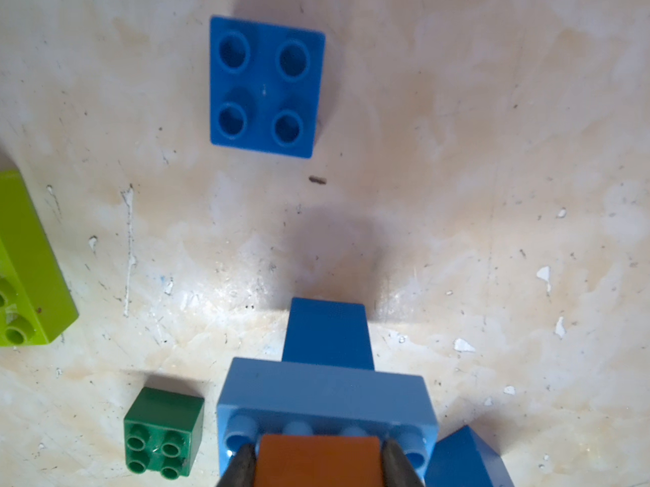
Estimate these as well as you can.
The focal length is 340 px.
left or right for the square blue base brick at pixel (265, 59) Left
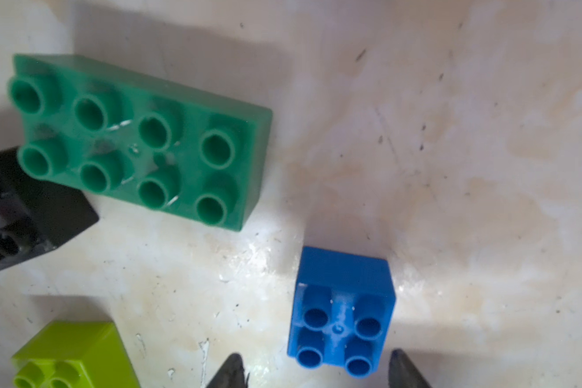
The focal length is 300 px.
left or right for the lime brick at pixel (73, 364) Left
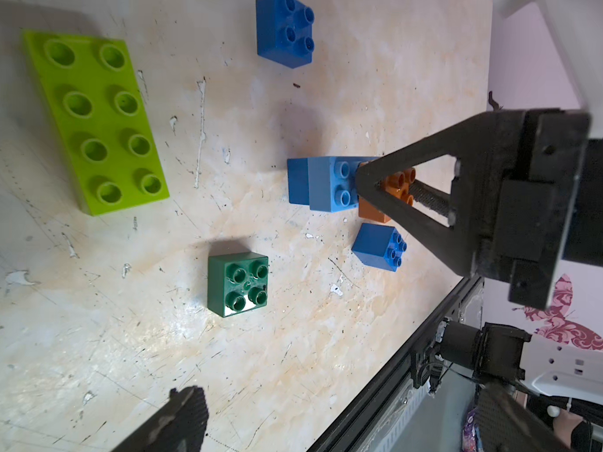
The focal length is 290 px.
left or right for the blue square at pixel (283, 16) Left
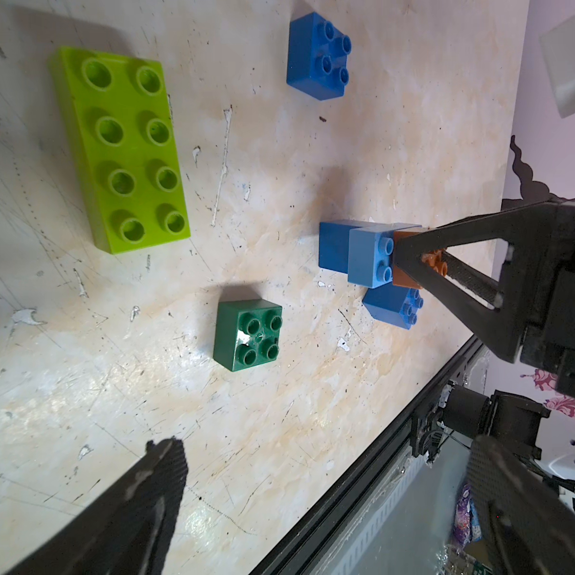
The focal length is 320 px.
left or right for the green square at pixel (247, 328) Left
